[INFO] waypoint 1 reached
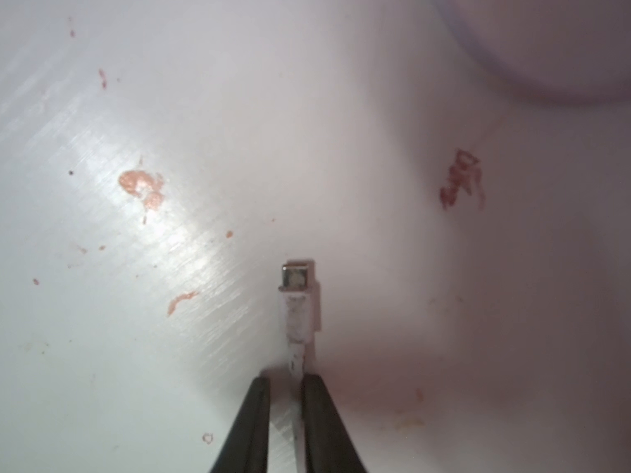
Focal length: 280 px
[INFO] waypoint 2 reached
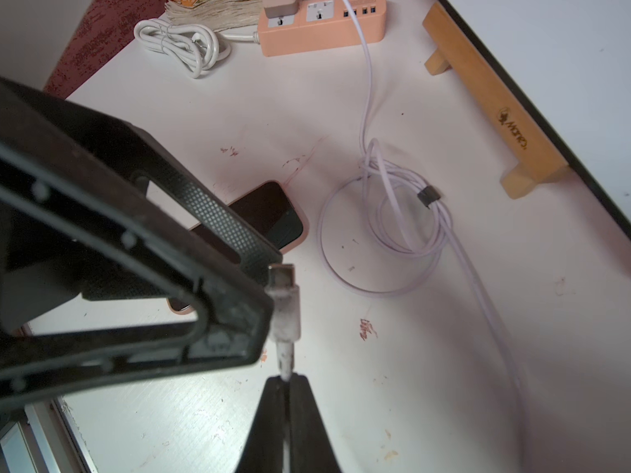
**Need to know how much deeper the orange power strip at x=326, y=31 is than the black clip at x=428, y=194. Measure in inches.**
3.7

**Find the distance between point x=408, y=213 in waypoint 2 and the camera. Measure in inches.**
10.8

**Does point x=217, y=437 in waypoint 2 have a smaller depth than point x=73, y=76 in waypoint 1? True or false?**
False.

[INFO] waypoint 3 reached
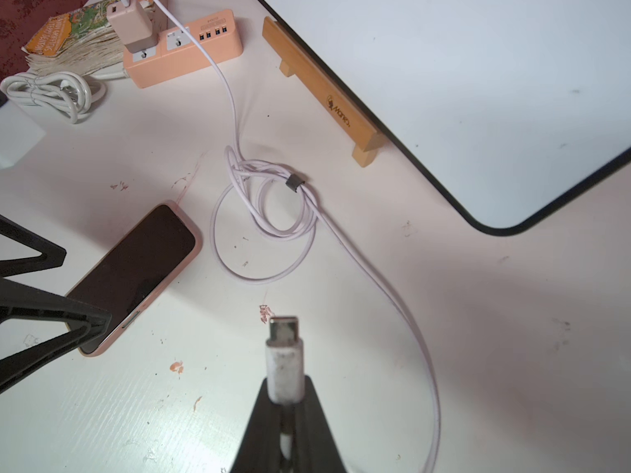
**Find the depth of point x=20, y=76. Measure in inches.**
14.2

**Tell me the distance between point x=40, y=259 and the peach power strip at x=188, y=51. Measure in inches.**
11.4

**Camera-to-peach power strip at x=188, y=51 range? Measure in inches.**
13.8

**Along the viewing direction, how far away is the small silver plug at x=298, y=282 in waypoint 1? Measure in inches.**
3.4

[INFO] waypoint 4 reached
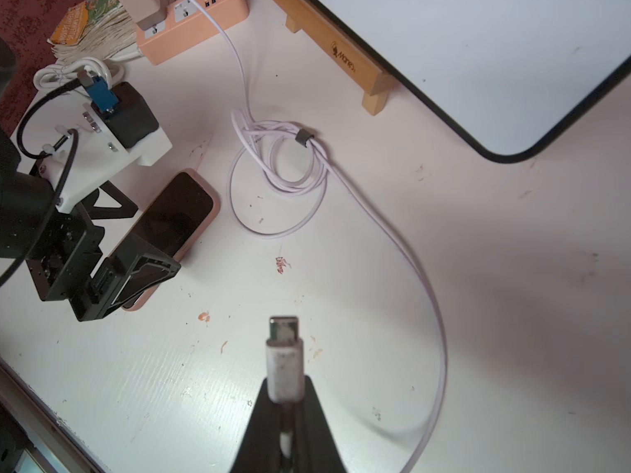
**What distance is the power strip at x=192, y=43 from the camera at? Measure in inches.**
14.8

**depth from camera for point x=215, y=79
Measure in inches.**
13.9

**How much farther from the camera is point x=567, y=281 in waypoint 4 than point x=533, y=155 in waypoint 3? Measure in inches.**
2.0

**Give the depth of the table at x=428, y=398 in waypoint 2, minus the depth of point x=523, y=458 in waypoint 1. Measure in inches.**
4.1

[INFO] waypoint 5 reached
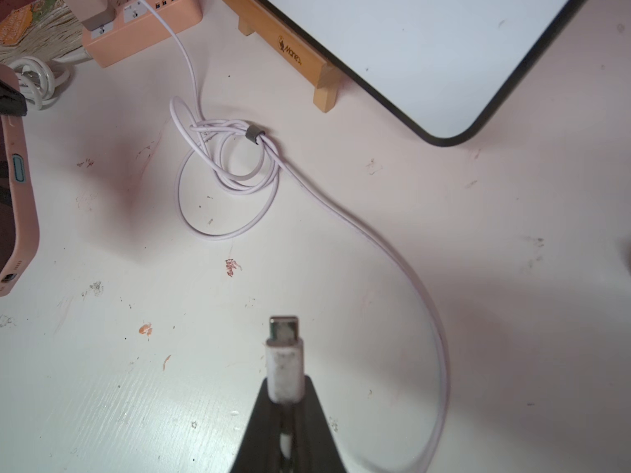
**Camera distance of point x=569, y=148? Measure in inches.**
9.7

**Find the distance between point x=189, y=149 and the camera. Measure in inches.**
11.5

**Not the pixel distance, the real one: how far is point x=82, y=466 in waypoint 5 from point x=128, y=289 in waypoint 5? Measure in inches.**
5.2

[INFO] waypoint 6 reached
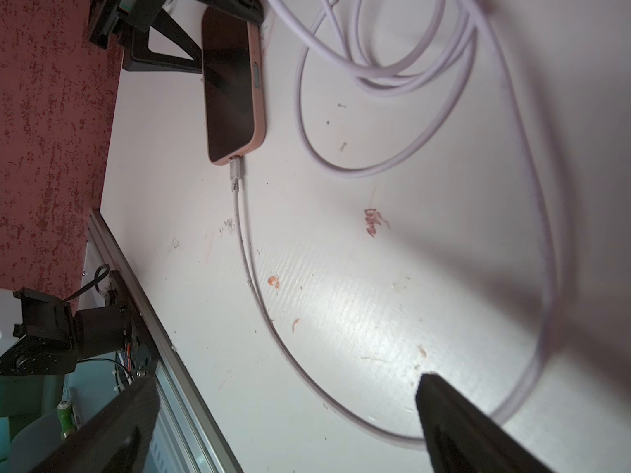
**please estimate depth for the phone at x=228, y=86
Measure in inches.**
9.5

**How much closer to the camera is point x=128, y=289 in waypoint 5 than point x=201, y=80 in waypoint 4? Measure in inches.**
4.4

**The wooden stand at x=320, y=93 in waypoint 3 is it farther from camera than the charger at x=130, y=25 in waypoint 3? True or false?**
False.

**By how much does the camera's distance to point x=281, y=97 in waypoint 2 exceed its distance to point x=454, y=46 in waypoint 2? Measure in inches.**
3.0

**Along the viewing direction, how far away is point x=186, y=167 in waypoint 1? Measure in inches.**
3.0

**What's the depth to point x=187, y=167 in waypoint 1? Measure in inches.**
3.0

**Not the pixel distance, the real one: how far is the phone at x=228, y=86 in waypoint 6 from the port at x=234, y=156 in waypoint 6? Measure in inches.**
2.3

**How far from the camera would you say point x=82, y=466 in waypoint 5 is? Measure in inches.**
8.0

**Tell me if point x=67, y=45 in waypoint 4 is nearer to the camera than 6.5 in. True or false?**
False.

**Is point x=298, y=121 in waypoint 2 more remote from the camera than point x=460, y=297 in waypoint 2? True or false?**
True.

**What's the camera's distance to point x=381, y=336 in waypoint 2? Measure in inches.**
9.4

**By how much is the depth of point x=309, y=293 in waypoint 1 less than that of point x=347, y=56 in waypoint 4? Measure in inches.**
6.5

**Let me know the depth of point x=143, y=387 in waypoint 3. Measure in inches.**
9.4

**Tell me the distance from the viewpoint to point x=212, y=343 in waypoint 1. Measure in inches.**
3.6

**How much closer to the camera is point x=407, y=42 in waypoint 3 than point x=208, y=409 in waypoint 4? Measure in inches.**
1.3

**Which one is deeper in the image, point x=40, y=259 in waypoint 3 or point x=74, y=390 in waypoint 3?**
point x=74, y=390 in waypoint 3

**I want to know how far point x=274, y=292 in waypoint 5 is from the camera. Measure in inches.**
9.2

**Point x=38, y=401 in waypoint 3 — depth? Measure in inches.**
9.3

